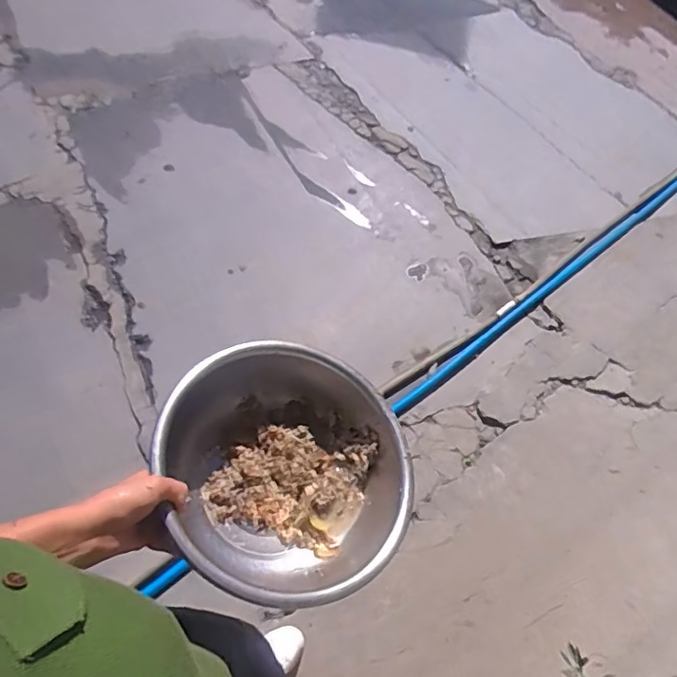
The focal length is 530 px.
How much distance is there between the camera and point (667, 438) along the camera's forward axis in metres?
1.59

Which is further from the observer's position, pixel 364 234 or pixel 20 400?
pixel 364 234

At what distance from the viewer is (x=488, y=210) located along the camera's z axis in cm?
205.1

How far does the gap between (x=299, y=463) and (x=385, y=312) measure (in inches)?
47.34

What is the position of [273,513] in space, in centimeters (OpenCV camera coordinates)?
(-8.2, 22.2, 67.5)

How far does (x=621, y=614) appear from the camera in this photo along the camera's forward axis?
4.321 feet

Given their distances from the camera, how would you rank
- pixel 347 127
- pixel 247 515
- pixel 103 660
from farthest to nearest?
pixel 347 127 > pixel 247 515 > pixel 103 660

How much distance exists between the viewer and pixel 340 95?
2364mm

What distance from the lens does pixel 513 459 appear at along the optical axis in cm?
155.6

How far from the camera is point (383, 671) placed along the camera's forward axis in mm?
1255

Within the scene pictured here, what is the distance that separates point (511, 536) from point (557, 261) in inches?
38.94

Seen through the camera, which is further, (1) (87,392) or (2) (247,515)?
(1) (87,392)

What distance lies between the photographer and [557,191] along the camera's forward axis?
2114 millimetres

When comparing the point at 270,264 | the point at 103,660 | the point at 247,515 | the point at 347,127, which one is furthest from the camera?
the point at 347,127

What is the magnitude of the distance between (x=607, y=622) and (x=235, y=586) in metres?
1.18

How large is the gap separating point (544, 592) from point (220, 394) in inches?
43.82

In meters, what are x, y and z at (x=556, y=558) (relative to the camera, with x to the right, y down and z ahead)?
(0.574, 0.579, 1.404)

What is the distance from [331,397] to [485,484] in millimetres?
939

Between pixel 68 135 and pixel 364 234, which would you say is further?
pixel 68 135

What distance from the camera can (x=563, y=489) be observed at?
4.869 ft

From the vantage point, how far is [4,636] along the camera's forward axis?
0.24m

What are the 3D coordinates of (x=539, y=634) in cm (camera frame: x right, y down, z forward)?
(49.4, 73.0, 131.0)

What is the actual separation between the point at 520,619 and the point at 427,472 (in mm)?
425
